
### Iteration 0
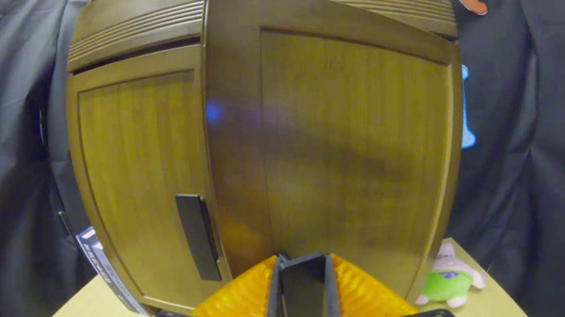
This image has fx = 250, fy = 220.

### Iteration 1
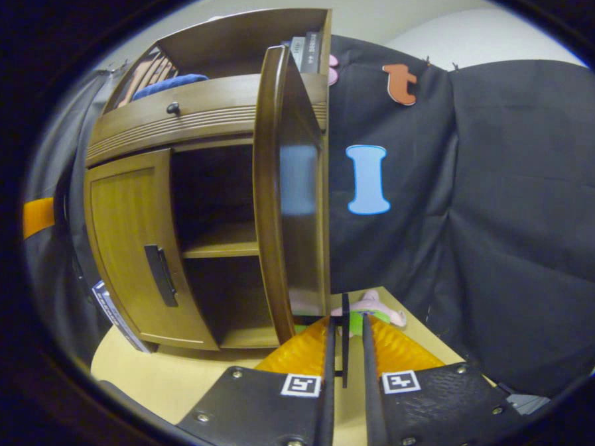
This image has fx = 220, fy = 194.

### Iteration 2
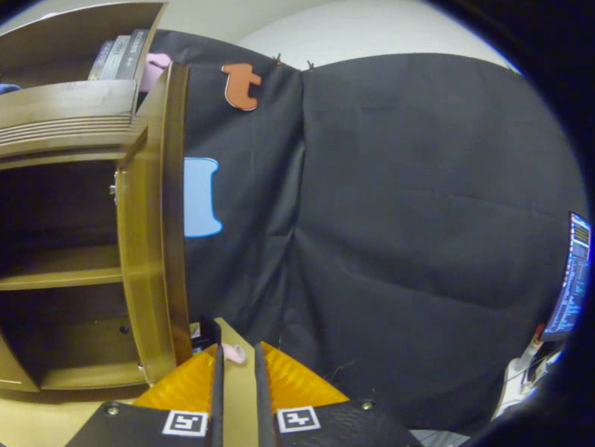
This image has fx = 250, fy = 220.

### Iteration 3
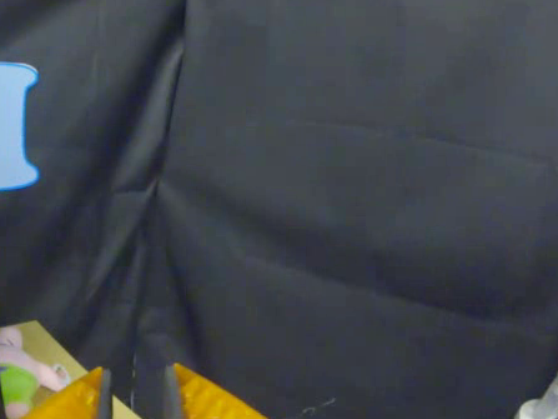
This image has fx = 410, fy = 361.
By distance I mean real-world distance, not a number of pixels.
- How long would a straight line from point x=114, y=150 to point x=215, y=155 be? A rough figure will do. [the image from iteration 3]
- 26 cm
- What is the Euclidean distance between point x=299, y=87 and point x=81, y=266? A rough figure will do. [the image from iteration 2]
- 121 cm
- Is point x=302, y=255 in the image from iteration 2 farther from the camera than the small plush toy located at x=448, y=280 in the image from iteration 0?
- Yes
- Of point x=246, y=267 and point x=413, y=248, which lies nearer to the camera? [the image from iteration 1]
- Point x=246, y=267
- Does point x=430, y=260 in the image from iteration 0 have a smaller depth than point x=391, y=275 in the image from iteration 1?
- Yes
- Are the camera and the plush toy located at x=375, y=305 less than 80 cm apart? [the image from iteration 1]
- Yes
